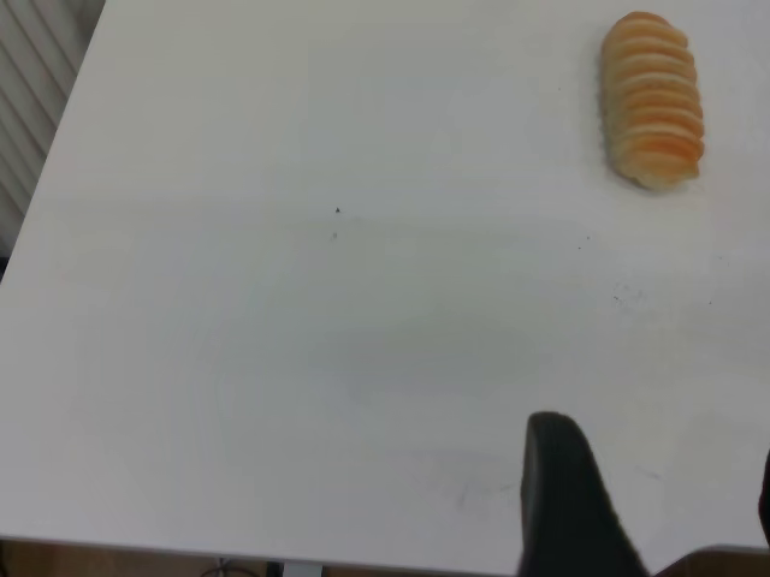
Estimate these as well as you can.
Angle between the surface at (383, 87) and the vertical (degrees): 90
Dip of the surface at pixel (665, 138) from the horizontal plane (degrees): 14
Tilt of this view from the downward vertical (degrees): 28
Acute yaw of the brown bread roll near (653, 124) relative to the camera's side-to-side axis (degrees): 85
